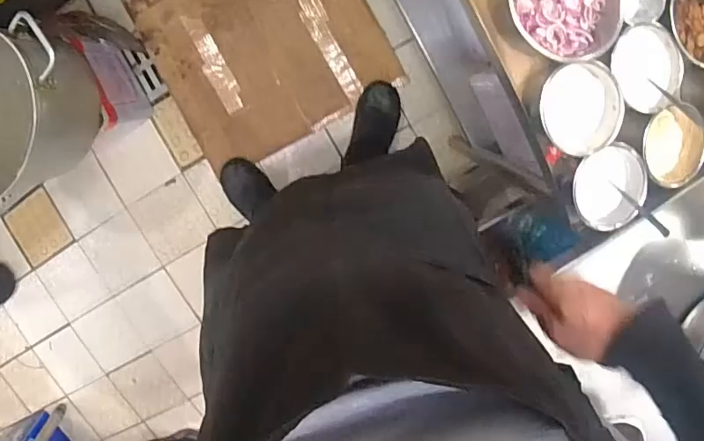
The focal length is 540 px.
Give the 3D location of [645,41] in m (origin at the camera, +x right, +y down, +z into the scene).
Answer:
(0.426, -0.257, 0.674)

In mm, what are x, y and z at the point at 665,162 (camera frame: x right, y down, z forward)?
(462, -81, 700)

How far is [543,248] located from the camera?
3.290ft

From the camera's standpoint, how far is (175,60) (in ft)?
4.416

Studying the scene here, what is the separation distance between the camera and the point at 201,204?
1.453 meters

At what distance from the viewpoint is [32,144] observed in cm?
76.0

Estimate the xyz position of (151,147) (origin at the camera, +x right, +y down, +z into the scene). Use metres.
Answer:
(-0.542, -0.193, 1.388)

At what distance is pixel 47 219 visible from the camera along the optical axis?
1414 mm

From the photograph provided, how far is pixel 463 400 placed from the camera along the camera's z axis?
260 millimetres

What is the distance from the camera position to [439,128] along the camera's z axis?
1427mm

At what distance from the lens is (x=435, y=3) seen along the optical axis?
120.3 cm

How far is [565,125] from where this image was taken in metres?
0.633
